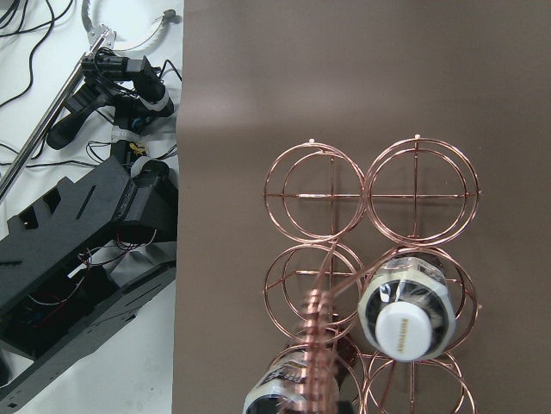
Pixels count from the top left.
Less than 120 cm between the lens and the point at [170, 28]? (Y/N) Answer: Y
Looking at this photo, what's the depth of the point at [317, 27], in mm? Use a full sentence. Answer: The depth of the point at [317, 27] is 465 mm.
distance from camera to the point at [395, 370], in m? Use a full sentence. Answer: From where the picture was taken, the point at [395, 370] is about 0.43 m away.
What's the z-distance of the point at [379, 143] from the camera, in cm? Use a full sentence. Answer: The estimated depth of the point at [379, 143] from the camera is 44 cm.
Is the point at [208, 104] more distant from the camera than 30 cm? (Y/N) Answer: Y
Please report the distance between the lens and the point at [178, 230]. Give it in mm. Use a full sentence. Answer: The point at [178, 230] appears at a camera distance of 500 mm.
